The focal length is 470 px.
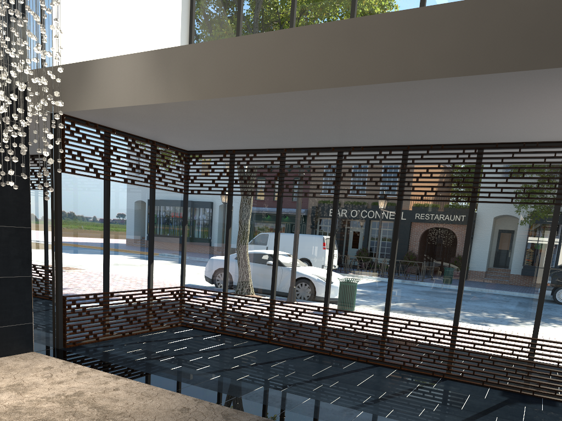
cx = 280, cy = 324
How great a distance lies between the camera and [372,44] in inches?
143

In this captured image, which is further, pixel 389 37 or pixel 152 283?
pixel 152 283

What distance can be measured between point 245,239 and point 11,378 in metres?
3.72

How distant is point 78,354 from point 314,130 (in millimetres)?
3854

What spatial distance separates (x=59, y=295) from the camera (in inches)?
230

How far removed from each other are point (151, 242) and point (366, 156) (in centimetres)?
331

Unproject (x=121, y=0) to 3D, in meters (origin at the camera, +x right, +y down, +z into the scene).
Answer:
(-2.03, -4.13, 6.04)

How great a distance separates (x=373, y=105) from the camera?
4.22 meters

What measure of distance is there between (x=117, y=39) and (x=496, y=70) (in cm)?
494

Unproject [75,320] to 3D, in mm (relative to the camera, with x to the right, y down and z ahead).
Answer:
(-2620, -40, 6033)

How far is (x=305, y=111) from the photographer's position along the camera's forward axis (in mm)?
4574

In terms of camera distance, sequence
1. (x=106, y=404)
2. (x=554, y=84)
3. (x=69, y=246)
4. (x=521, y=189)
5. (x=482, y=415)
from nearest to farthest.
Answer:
1. (x=554, y=84)
2. (x=106, y=404)
3. (x=482, y=415)
4. (x=521, y=189)
5. (x=69, y=246)

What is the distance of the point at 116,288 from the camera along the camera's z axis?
21.9 ft

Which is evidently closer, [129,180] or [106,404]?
[106,404]

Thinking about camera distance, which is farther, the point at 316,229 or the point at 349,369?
the point at 316,229

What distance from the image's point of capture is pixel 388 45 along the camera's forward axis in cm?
358

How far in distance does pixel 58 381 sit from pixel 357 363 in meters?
3.62

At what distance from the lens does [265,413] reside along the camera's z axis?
4313 millimetres

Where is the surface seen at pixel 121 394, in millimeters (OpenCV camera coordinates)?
(-1517, 668, 4489)

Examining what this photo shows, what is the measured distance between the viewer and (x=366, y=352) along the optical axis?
6424mm

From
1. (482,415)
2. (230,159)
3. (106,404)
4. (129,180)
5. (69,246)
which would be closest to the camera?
(106,404)

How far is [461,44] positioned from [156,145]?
15.2 ft

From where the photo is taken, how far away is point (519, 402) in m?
5.18
